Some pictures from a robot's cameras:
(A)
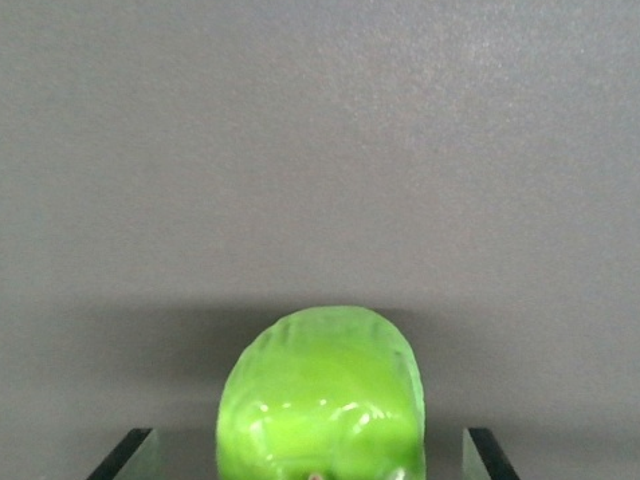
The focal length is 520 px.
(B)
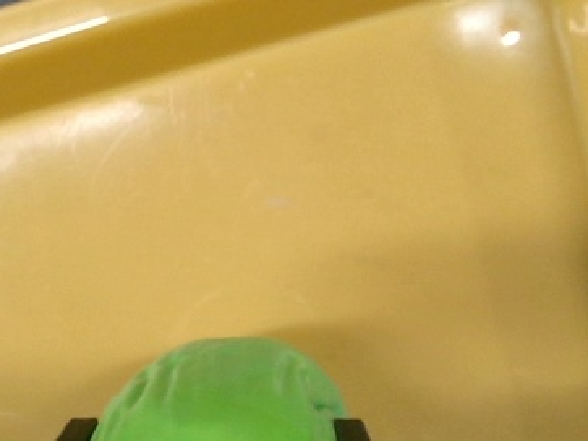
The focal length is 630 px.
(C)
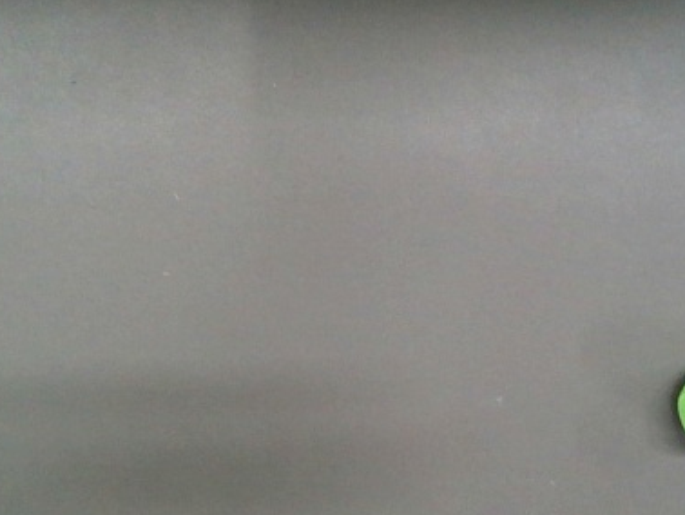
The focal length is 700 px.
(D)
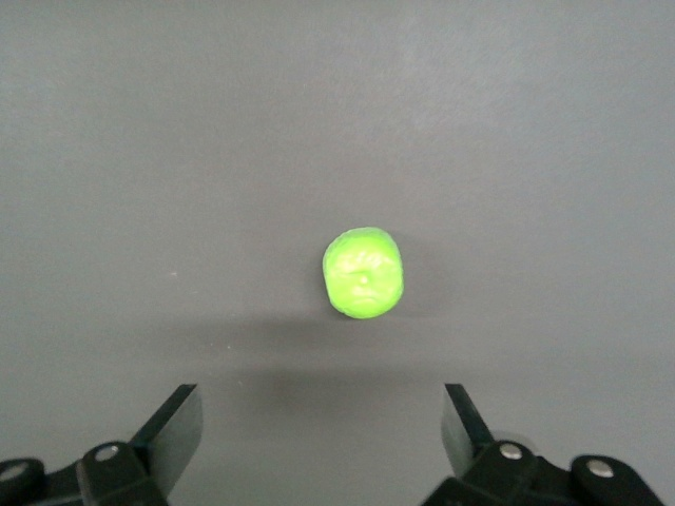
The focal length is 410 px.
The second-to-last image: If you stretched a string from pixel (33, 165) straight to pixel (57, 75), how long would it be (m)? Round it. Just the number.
0.07
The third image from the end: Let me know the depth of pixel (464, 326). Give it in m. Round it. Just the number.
0.20
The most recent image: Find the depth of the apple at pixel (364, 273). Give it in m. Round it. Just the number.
0.30
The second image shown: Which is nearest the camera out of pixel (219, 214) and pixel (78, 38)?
pixel (78, 38)
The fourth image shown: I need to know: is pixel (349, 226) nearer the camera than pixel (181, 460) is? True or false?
False
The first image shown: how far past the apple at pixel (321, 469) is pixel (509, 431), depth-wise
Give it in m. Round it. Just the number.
0.07
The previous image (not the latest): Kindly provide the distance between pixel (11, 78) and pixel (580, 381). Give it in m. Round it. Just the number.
0.51
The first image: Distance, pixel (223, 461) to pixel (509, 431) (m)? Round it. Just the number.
0.12
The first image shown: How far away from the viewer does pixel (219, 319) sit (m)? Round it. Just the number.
0.20
